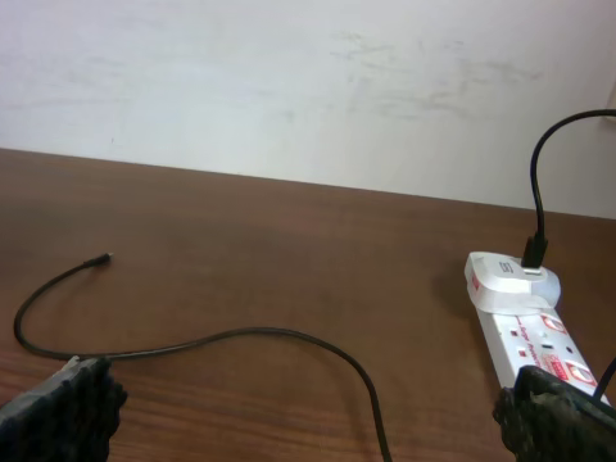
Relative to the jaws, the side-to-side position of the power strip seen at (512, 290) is 162 mm right.
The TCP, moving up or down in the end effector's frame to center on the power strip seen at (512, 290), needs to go 118 mm down.
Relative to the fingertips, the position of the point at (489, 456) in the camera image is lower.
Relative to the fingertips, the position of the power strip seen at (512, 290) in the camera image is higher.
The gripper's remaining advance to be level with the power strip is 222 mm.
